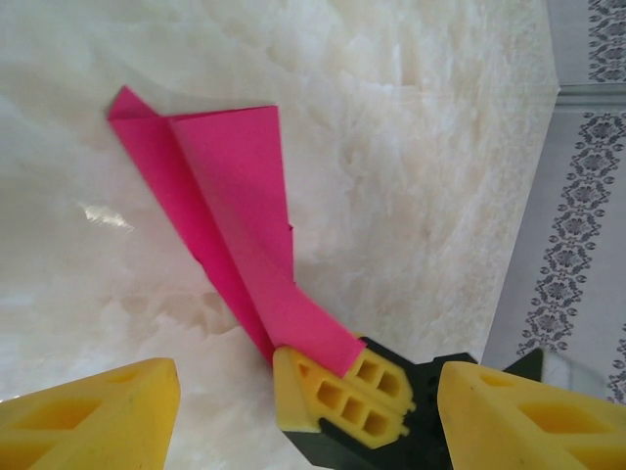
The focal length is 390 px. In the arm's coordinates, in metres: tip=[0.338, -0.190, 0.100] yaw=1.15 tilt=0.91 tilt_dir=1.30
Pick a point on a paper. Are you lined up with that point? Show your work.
Paper: at (209, 165)
Spot straight below the gripper: (130, 282)
Offset right in the picture ≈ 0.036 m
Offset up in the picture ≈ 0.040 m
Picture right, in the arm's axes = (cos(yaw), sin(yaw)) = (cos(1.15), sin(1.15)) = (0.408, 0.913)
Picture up, in the arm's axes = (-sin(yaw), cos(yaw)) = (-0.913, 0.408)
Move = offset right · picture right + offset up · picture up = 0.036 · (0.408, 0.913) + 0.040 · (-0.913, 0.408) = (-0.022, 0.049) m
Goal = tip + move = (0.338, -0.190) + (-0.022, 0.049) = (0.316, -0.141) m
Length of the move = √((-0.022)² + 0.049²) = 0.054 m
Lined up (within 0.02 m)? 0.054 ≥ 0.02, so no
